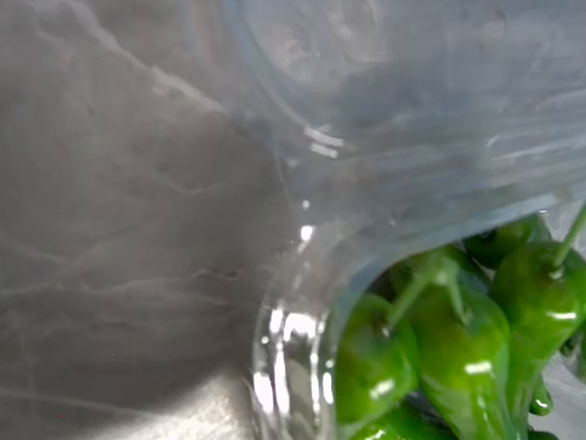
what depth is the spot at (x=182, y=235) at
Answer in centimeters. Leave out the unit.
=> 10.2
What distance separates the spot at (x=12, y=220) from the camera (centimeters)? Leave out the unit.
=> 8.6
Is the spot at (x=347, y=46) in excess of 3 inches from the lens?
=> yes
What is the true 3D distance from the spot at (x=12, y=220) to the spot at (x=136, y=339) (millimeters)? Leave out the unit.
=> 34
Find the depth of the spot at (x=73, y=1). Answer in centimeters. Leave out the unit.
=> 8.8
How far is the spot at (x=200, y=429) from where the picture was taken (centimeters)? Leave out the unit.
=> 11.0
